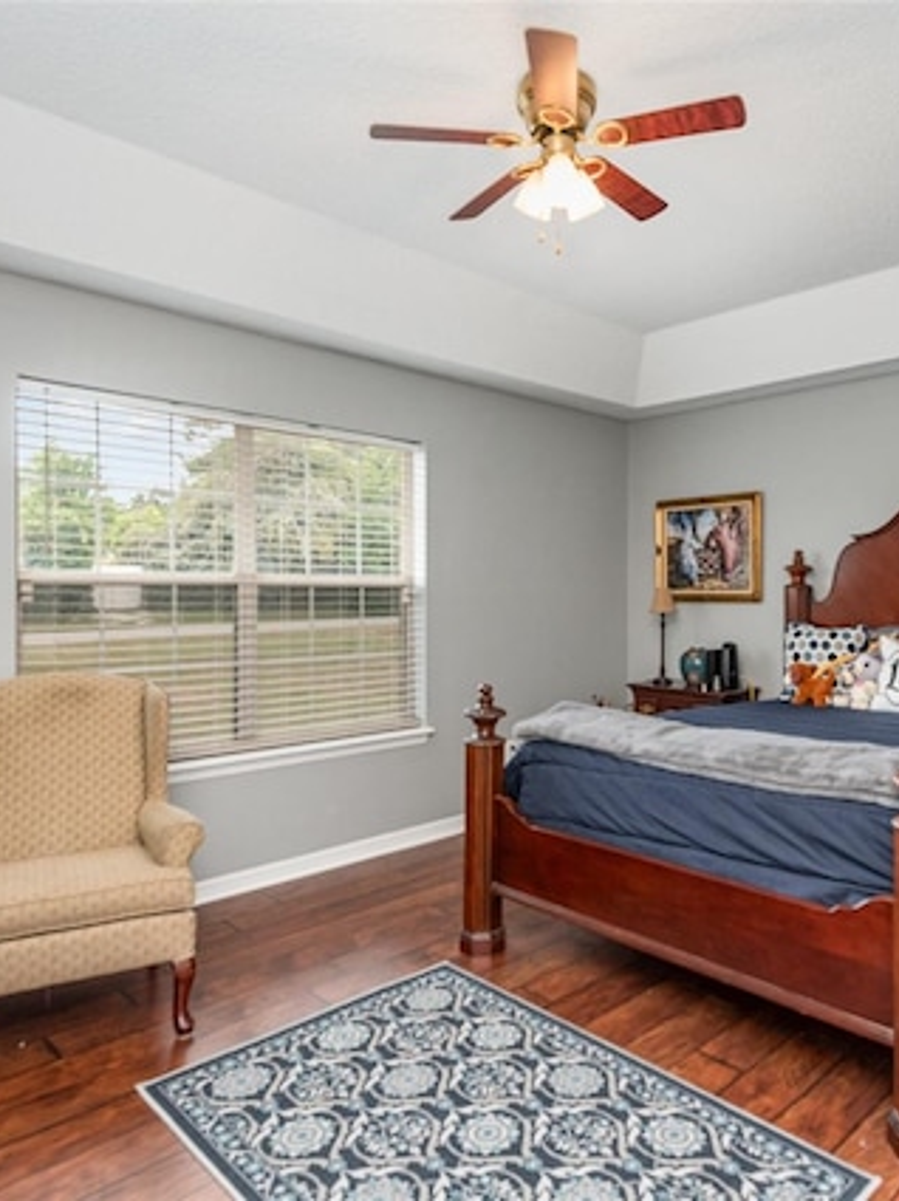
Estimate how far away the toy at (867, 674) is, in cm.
410.4
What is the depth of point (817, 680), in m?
4.203
